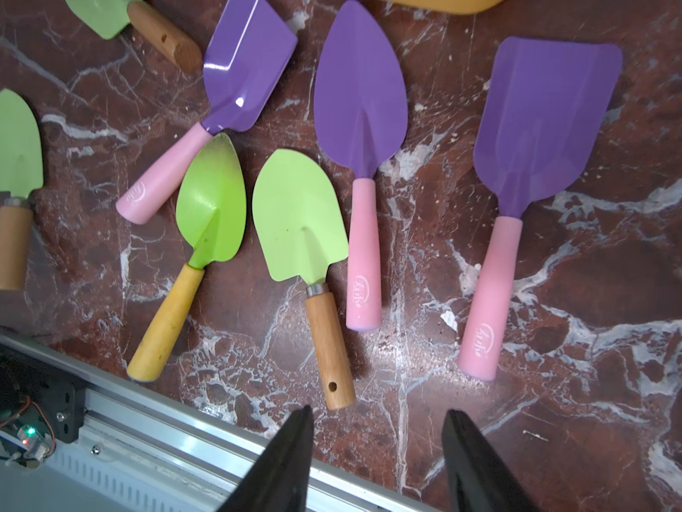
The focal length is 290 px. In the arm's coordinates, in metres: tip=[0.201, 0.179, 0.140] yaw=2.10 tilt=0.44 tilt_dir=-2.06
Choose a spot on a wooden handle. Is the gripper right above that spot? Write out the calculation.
Wooden handle: at (330, 350)
Where the gripper would land: (419, 310)
Offset right in the picture ~ -0.063 m
Offset up in the picture ~ -0.025 m
Picture right, in the arm's axes = (cos(yaw), sin(yaw)) = (cos(2.10), sin(2.10)) = (-0.505, 0.863)
Picture up, in the arm's axes = (-sin(yaw), cos(yaw)) = (-0.863, -0.505)
Move = offset right * picture right + offset up * picture up = -0.063 * (-0.505, 0.863) + (-0.025) * (-0.863, -0.505) = (0.053, -0.042) m
New position = tip + move = (0.201, 0.179) + (0.053, -0.042) = (0.254, 0.137) m
Length of the move = sqrt(0.053**2 + (-0.042)**2) = 0.068 m
Lined up (within 0.02 m)? 0.068 >= 0.02, so no
